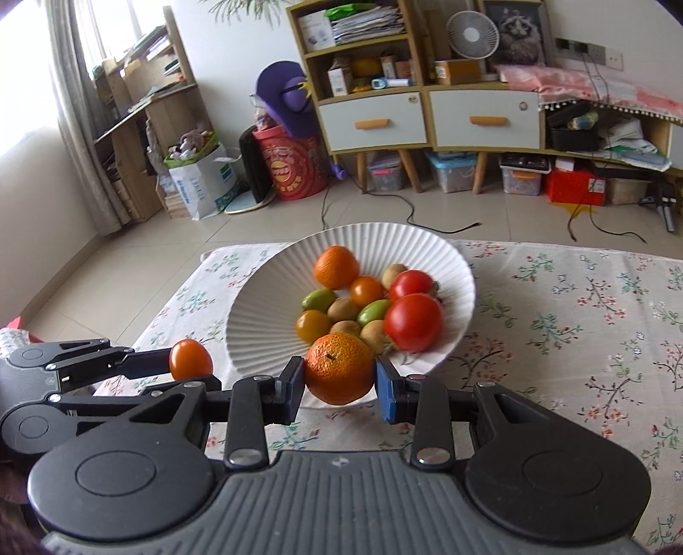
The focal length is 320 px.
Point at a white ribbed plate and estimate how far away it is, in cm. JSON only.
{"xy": [261, 340], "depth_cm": 25.9}
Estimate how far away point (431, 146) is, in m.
0.962
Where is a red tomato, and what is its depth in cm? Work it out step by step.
Location: (413, 322)
Edges: (413, 293), (413, 352)
Size in pixels = 352 - 293 = 59 px
Actual size ≈ 3.8 cm
Depth = focal length × actual size / size in pixels = 320 × 3.8 / 59 = 20.6 cm
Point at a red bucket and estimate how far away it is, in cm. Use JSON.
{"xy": [295, 162], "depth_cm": 123.2}
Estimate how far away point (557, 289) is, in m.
0.248
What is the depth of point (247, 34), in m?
1.027
